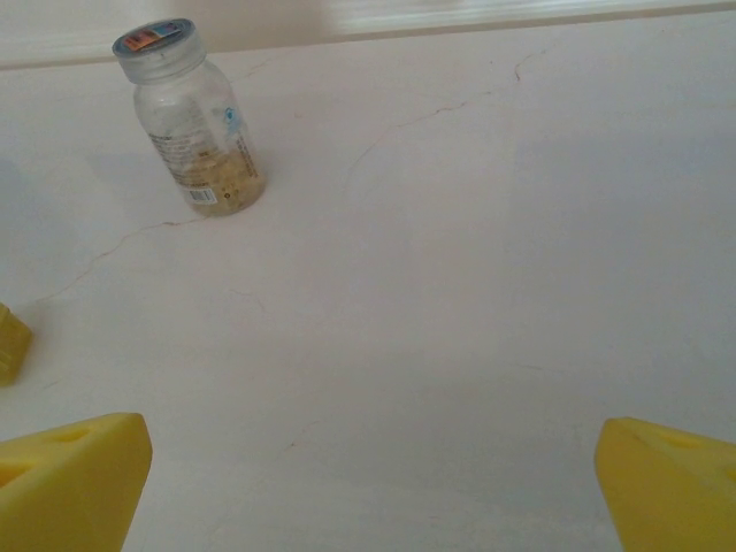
To point the jaws dead-on at the white bottle at pixel <188, 112>, how much should they move horizontally and vertically in the tool frame? Reply in plain English.
Answer: That's 9.1 centimetres to the left and 4.5 centimetres up.
From the camera, how far is the white bottle at pixel <188, 112>? Reply in plain English.
Answer: Roughly 22.3 centimetres.
